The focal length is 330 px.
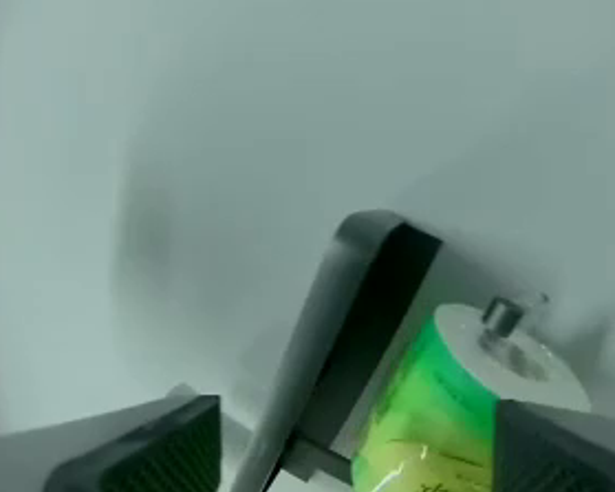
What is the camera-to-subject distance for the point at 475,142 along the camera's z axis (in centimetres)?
19.0

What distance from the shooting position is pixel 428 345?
13.7cm

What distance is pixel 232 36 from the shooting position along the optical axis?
0.828ft

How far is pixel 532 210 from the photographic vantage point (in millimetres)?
182

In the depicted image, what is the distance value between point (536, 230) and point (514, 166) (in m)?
0.044

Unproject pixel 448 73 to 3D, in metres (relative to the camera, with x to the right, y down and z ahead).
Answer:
(0.089, -0.112, 0.188)

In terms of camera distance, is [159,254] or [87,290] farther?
[87,290]

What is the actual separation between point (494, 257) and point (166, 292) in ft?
1.018

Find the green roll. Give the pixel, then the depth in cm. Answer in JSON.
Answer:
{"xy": [433, 440], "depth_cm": 12.3}

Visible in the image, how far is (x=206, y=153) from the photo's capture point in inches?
11.24

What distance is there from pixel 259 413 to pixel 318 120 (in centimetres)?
28.1

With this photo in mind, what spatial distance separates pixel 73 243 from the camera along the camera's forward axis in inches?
16.30

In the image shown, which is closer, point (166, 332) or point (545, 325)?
point (545, 325)

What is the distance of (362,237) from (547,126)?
5.70 inches

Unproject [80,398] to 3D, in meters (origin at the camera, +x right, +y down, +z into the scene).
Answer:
(-0.399, 0.261, 0.505)

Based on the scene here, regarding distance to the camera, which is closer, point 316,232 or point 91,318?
point 316,232

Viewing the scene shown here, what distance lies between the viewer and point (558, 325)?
185mm

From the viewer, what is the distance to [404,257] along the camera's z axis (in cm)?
22.2
